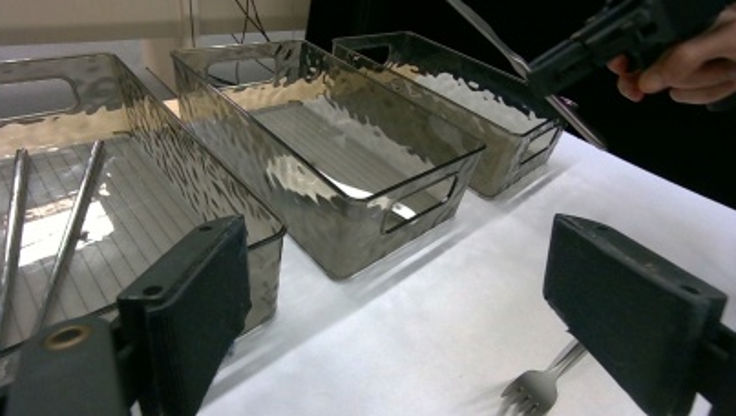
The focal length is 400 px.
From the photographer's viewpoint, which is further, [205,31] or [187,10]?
[205,31]

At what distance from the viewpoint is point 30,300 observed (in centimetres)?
22.9

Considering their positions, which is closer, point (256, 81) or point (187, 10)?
point (256, 81)

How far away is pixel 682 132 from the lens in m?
0.800

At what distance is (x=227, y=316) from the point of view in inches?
3.27

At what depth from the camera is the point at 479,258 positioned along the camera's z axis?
331 mm

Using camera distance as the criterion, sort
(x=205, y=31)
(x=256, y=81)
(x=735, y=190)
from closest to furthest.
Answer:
1. (x=256, y=81)
2. (x=735, y=190)
3. (x=205, y=31)

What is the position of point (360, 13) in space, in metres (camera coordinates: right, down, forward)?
(-0.025, -0.672, 1.365)

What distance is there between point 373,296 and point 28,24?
137.9 centimetres

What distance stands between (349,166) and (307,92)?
141 millimetres

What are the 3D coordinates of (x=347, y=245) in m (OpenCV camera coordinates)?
(-0.013, 0.025, 0.263)

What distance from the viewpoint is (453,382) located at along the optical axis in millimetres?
240

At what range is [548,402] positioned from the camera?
0.786 ft

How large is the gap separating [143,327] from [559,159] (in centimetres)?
53.1

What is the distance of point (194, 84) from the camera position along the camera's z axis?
0.347 meters

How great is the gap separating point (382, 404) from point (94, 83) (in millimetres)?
346

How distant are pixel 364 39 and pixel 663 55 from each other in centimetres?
34.2

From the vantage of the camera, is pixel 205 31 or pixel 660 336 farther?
pixel 205 31

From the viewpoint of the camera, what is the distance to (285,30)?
1717mm

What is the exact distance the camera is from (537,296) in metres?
0.310

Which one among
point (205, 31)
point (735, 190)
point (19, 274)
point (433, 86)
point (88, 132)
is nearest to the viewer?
point (19, 274)

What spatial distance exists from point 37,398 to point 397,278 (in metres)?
0.259

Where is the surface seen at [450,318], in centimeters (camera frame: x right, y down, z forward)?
(5.8, 7.7, 27.7)
